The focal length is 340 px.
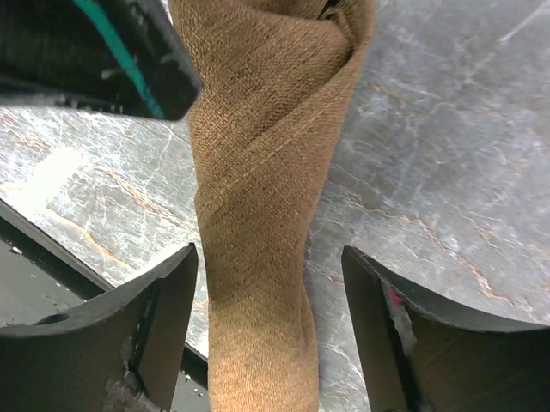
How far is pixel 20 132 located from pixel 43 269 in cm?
8.4

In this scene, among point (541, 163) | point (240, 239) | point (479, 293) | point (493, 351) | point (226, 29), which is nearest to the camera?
point (493, 351)

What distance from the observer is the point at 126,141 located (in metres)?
0.158

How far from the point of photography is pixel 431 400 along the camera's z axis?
7.1cm

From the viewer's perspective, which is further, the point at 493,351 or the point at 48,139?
the point at 48,139

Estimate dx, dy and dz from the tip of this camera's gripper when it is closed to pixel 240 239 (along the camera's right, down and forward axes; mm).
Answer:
(-11, -8, -22)

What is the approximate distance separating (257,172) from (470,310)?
7.5cm

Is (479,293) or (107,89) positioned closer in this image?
(107,89)

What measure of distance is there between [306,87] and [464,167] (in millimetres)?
89

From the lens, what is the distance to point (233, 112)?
0.113 meters

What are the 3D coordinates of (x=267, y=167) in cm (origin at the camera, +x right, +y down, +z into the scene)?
(-0.2, -1.4, 11.7)

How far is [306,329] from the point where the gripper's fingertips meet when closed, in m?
0.045

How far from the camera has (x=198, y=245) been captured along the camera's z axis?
0.595ft

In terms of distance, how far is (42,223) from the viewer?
0.183m

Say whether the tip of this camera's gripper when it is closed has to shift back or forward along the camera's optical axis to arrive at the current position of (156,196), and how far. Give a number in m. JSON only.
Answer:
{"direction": "forward", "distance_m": 0.021}

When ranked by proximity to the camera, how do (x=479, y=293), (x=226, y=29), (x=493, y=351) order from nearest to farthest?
(x=493, y=351), (x=226, y=29), (x=479, y=293)

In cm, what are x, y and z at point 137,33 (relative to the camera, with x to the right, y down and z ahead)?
(-2.2, -2.9, 5.5)

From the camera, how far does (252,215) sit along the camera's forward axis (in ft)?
0.404

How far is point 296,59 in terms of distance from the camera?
107mm

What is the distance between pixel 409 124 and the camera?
14.5 cm

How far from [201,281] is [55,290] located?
0.306 feet

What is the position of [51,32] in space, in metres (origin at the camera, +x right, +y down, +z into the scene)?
(-0.033, -0.026, 0.050)

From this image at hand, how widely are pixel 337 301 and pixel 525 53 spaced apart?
144 mm

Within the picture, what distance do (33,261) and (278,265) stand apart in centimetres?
15.6

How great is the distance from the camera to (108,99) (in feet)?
0.213

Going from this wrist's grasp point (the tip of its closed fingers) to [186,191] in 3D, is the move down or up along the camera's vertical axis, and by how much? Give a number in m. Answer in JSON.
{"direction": "up", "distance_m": 0.028}
